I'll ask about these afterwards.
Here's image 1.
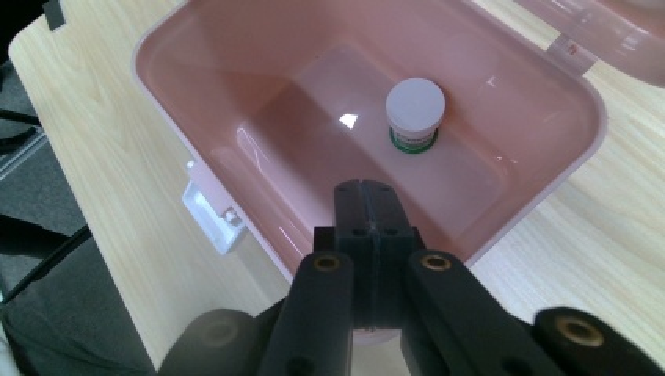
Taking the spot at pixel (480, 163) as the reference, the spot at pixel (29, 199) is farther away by 35.7in.
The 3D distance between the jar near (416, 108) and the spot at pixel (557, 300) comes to 6.7in.
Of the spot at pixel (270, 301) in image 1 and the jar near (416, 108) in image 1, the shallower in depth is the jar near (416, 108) in image 1.
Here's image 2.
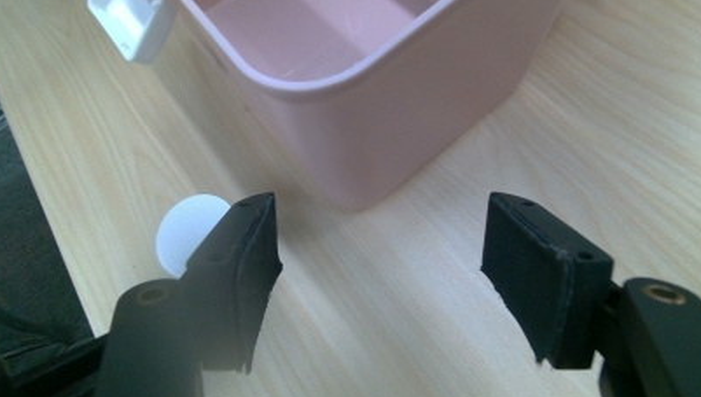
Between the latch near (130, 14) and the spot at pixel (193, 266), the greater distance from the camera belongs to the latch near (130, 14).
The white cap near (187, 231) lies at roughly 6.8in from the camera.
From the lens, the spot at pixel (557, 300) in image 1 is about 9.5in away.
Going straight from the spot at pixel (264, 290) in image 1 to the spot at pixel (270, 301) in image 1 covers 0.4in.
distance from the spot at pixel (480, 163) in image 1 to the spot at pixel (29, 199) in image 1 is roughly 58.4in
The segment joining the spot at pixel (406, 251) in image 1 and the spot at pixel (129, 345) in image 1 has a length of 16.9in.
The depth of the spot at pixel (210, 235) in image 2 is 3.2in.
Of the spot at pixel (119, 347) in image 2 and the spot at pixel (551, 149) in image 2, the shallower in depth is the spot at pixel (119, 347) in image 2.
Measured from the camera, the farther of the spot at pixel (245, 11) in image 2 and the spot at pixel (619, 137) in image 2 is the spot at pixel (245, 11) in image 2.
